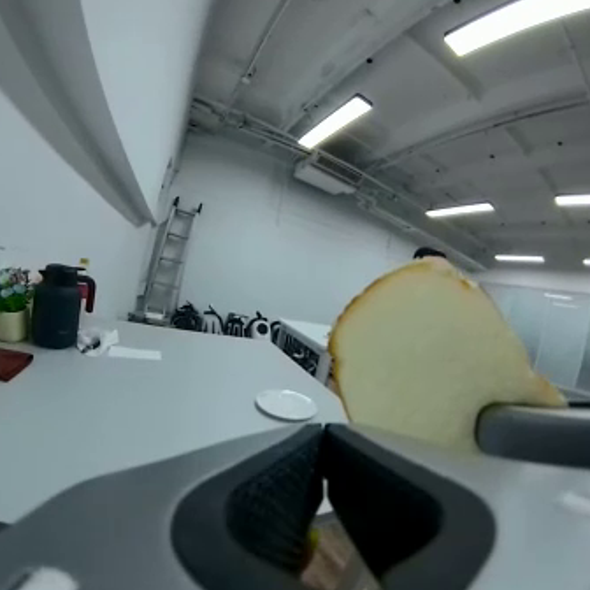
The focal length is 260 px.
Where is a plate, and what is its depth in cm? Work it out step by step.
Location: (285, 404)
Edges: (254, 403), (316, 408)
Apparent size = √((316 - 254)² + (408 - 403)²) = 62 px
Actual size ≈ 15.1 cm
Depth = focal length × actual size / apparent size = 260 × 15.1 / 62 = 63.3 cm
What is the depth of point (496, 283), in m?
6.04
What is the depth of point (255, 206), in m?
3.82
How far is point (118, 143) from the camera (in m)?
0.85
